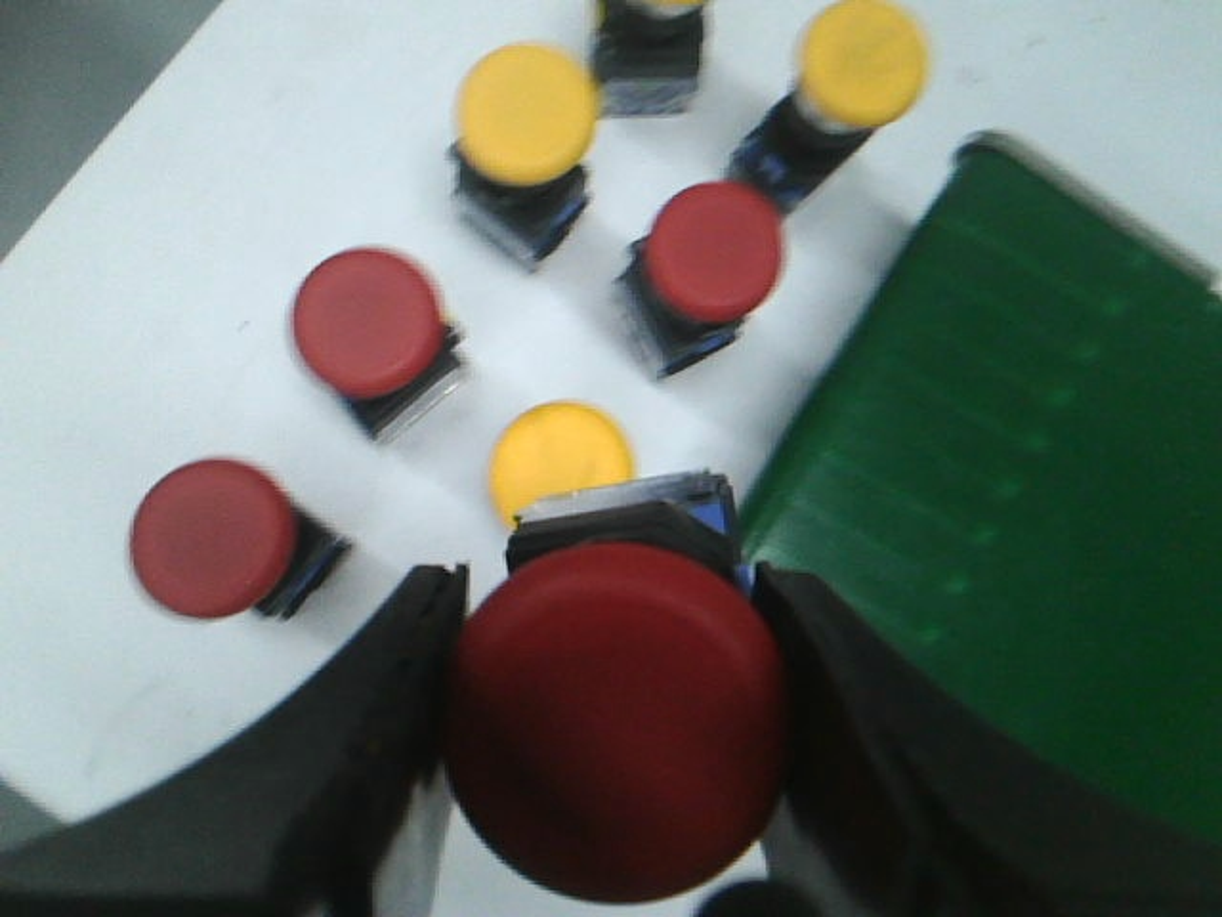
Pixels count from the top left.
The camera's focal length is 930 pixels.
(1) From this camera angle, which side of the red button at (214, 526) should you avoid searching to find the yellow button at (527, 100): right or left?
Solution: left
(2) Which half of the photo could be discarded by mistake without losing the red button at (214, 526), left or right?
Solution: right
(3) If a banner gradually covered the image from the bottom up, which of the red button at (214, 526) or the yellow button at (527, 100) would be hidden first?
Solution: the red button
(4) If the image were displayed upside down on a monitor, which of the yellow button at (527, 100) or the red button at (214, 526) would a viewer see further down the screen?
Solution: the yellow button
